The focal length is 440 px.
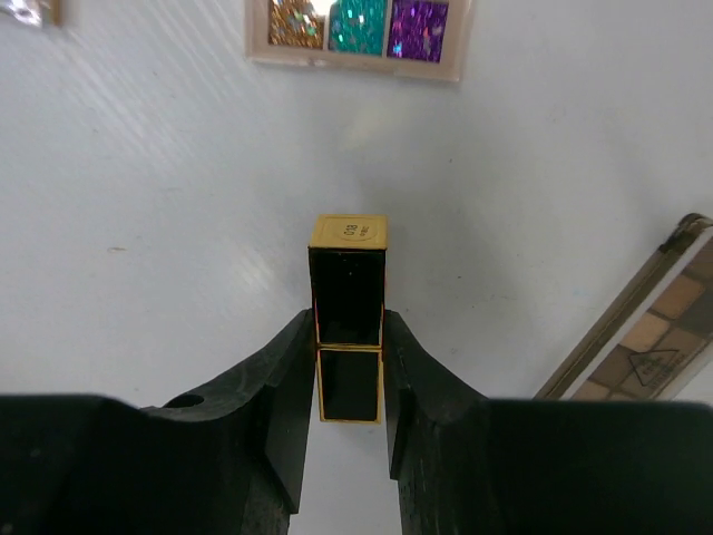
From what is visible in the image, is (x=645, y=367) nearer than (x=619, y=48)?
No

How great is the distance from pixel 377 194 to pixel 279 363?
0.090m

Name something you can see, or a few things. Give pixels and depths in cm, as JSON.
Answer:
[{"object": "glitter palette", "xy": [354, 33], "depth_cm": 14.1}, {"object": "lipstick", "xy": [348, 280], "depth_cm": 13.2}, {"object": "long palette", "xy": [646, 336], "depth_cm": 19.6}]

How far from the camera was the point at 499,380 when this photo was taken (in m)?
0.212

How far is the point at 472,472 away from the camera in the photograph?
3.6 cm

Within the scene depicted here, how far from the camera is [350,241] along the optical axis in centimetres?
13.0

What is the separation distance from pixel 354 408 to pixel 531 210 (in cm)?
10.2

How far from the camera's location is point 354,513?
0.252 metres

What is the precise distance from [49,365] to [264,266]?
0.373ft

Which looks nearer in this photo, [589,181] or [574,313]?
[589,181]

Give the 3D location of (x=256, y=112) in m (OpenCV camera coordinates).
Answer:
(-0.038, -0.053, 0.152)

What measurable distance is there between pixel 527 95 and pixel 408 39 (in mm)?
47

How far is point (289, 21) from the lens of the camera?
13.9 centimetres

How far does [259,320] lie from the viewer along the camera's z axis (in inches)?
7.51

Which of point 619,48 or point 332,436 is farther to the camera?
point 332,436

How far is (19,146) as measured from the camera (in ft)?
0.505

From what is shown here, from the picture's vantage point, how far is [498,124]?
15.7 cm

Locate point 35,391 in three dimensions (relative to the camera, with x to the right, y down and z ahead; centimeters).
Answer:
(-15.6, 6.0, 20.4)
